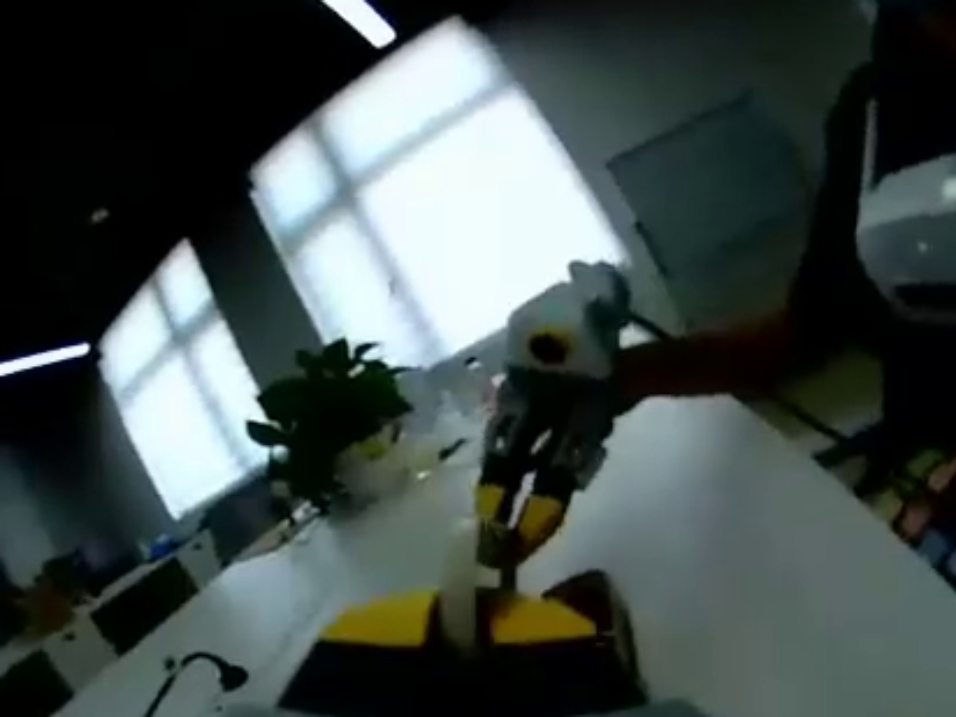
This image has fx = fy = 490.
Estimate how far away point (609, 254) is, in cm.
234.9
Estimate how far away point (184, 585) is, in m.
2.492
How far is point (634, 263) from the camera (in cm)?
225.7
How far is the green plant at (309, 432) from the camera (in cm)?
109.9
